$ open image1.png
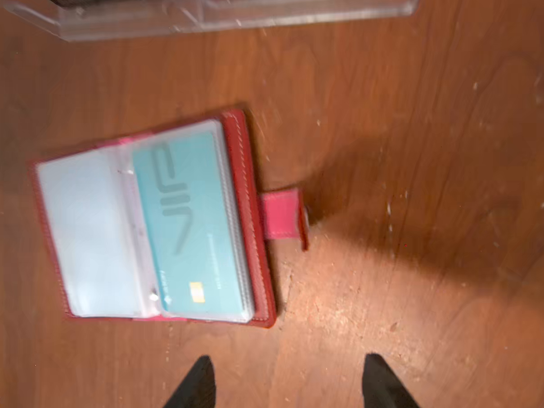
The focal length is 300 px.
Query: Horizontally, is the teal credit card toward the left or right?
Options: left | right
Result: left
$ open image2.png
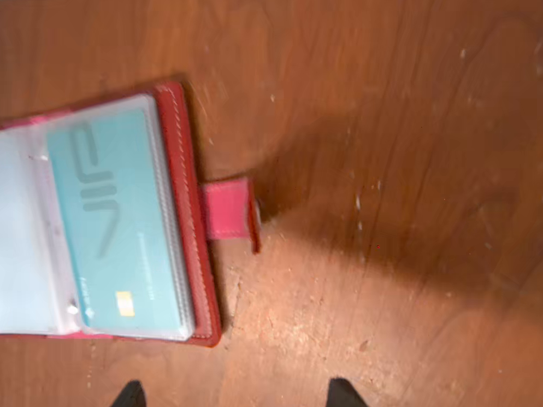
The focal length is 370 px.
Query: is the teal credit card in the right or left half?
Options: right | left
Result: left
